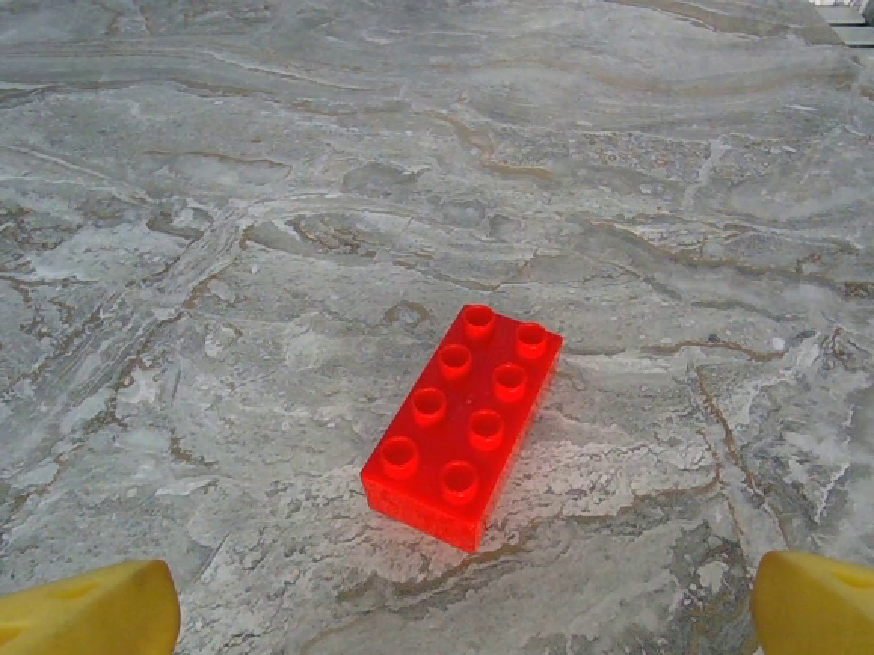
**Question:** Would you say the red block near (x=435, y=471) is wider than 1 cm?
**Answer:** yes

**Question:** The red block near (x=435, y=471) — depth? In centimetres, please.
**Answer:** about 14.5 cm

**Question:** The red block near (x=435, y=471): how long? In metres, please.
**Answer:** about 0.064 m

